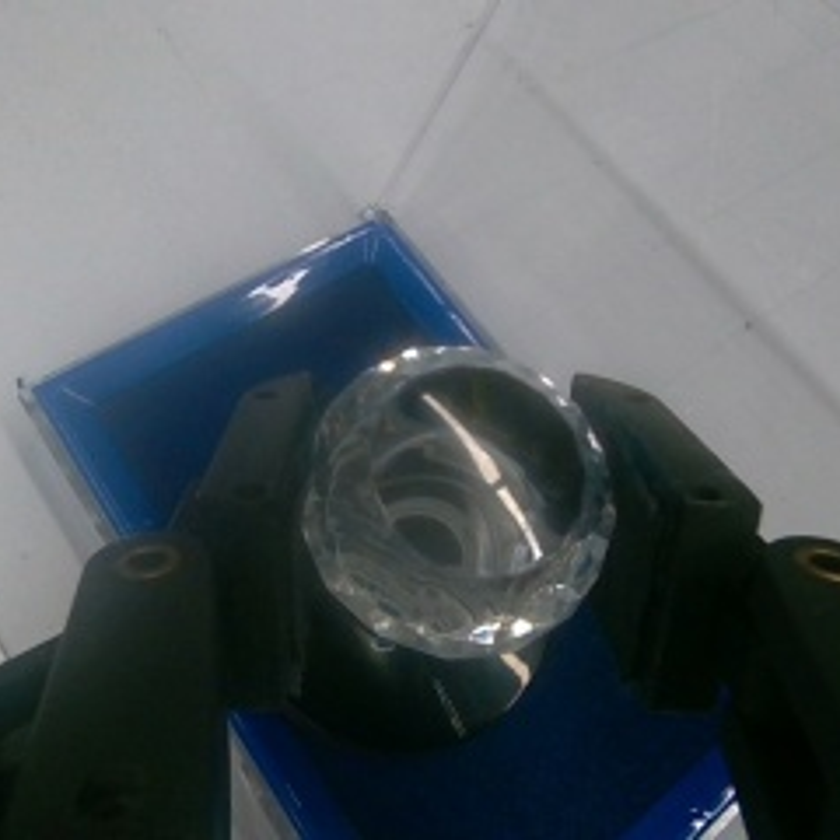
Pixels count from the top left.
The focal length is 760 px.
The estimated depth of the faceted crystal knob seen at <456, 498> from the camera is 89 millimeters.
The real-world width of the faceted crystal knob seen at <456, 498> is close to 35 millimeters.
